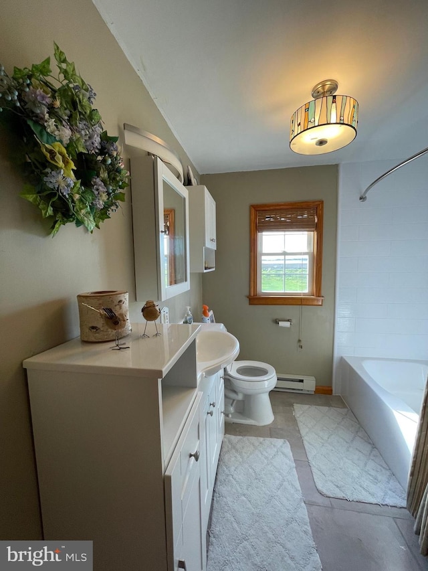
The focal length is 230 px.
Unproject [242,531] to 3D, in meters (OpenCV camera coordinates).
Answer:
(0.15, 1.25, 1.15)

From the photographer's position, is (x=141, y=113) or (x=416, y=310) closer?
(x=141, y=113)

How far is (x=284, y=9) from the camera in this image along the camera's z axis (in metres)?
0.88

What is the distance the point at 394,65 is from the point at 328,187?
3.91ft

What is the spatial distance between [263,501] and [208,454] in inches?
21.2

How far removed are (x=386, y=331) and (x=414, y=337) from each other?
0.25m

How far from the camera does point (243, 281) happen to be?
2.49 meters

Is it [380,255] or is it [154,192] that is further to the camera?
[380,255]

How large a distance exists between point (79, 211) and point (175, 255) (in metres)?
0.67

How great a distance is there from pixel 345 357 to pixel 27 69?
2.82 m

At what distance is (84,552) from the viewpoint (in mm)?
574

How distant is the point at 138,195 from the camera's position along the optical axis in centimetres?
104

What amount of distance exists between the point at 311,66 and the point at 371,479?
7.82 ft

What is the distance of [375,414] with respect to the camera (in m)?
1.69

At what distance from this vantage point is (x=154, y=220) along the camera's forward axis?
104 cm

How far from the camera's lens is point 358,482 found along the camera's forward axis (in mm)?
1406

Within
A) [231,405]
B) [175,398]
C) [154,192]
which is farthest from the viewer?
[231,405]

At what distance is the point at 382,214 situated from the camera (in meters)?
2.23

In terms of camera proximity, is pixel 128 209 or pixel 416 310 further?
pixel 416 310

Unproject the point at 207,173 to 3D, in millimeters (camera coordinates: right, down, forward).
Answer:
(-69, -1216, 2443)

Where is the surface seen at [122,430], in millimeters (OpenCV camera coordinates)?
(-219, 346, 538)

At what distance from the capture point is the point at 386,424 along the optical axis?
155cm

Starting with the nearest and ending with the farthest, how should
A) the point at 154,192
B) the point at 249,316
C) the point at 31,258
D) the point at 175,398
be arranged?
the point at 31,258, the point at 175,398, the point at 154,192, the point at 249,316
